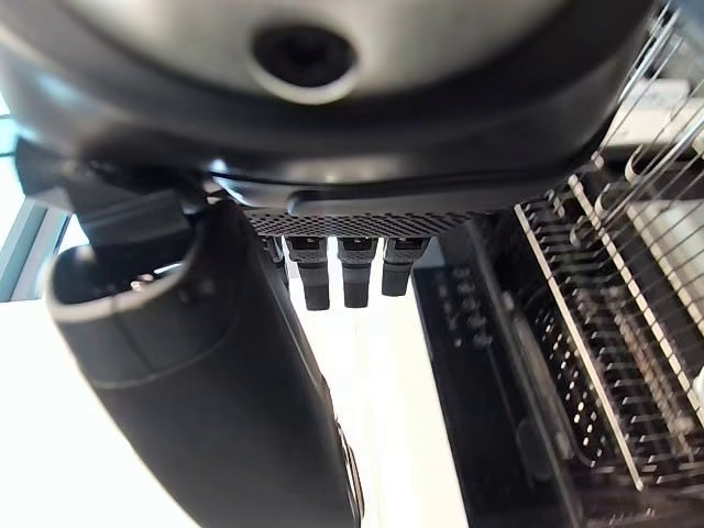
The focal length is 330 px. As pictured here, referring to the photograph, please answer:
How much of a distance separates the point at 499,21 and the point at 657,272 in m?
0.559

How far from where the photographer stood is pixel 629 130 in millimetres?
501

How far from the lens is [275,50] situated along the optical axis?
0.040 metres

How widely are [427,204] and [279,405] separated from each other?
0.049m

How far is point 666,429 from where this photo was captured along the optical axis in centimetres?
35.1

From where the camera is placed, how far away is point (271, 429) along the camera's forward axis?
0.214 ft

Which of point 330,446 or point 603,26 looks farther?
point 330,446

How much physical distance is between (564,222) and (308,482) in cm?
52.6

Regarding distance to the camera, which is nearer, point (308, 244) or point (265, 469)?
point (265, 469)

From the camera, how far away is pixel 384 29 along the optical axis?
0.039 metres

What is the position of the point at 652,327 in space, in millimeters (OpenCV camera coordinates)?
(373, 62, 410)

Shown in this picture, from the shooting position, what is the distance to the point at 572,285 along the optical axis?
1.427ft

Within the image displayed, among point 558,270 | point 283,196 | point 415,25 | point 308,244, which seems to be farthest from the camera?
point 558,270

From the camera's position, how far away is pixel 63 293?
0.053m

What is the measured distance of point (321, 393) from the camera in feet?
0.256

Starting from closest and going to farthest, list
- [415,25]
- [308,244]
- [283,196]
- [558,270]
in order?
1. [415,25]
2. [283,196]
3. [308,244]
4. [558,270]

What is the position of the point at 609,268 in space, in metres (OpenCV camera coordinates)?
(0.348, -0.010, 0.447)

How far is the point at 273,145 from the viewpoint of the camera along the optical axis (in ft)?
0.162

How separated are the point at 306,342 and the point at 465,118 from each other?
2.15 inches

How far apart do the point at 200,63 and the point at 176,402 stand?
0.051 m

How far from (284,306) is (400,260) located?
0.098 meters

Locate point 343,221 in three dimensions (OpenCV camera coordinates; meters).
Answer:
(-0.002, -0.015, 0.090)
